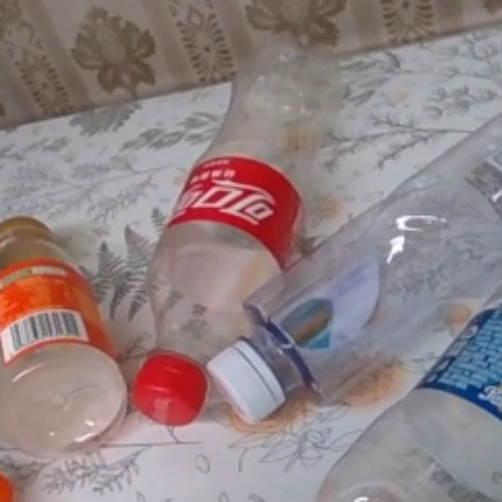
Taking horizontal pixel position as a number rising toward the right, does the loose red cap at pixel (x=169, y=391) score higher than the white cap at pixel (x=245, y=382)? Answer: no
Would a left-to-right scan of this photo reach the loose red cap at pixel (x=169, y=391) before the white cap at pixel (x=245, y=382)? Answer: yes
